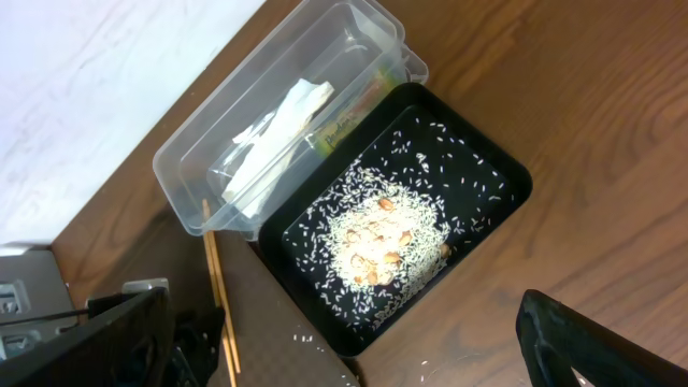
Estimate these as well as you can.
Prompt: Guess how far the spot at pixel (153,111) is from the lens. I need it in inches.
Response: 22.2 inches

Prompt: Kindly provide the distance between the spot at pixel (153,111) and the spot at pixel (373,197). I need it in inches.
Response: 15.7 inches

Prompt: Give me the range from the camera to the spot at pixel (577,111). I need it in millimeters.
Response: 363 millimeters

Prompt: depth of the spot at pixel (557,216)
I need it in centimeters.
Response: 35.1 centimeters

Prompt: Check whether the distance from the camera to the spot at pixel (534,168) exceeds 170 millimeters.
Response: yes

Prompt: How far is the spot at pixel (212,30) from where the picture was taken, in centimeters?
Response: 53.1 centimeters

